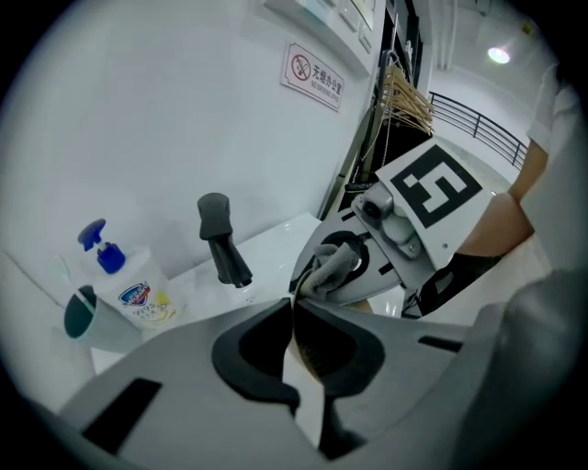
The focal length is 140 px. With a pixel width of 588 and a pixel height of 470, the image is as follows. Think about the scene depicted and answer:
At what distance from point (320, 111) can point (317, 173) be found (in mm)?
196

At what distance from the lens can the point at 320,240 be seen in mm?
155

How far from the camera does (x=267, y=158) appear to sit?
30.3 centimetres

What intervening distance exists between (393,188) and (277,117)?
30.1cm

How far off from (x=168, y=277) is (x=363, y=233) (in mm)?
391

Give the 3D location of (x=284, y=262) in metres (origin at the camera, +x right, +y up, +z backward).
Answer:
(-0.020, -0.078, -0.337)

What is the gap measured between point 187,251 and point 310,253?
0.905ft

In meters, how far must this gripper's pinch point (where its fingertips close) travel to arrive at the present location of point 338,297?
0.036

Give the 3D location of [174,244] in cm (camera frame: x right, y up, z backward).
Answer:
(-24.4, -2.7, -23.5)

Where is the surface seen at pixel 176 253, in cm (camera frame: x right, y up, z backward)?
(-25.0, -4.8, -24.7)

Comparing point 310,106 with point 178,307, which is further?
point 310,106

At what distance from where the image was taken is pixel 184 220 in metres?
0.233

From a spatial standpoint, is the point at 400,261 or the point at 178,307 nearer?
the point at 400,261

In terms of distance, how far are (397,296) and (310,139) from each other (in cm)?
52.4

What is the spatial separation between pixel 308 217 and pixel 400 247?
41.3cm

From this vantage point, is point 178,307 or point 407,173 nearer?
point 407,173

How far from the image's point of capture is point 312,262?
5.65 inches

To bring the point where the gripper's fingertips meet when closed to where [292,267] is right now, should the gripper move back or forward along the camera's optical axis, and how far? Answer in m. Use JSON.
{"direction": "forward", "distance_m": 0.227}

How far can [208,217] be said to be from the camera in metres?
0.129

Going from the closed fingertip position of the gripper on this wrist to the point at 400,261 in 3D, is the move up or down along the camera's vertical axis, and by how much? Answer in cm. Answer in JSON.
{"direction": "up", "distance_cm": 2.9}

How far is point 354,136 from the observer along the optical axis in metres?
0.488

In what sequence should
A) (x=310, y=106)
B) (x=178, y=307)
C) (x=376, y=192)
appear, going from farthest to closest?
(x=310, y=106)
(x=178, y=307)
(x=376, y=192)

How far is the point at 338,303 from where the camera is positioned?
116mm

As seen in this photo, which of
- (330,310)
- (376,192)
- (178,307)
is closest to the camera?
(330,310)

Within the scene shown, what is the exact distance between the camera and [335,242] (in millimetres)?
152

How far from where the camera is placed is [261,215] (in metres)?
0.377

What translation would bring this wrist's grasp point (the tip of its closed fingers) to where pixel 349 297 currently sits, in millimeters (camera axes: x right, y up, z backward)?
(43, -7, -3)
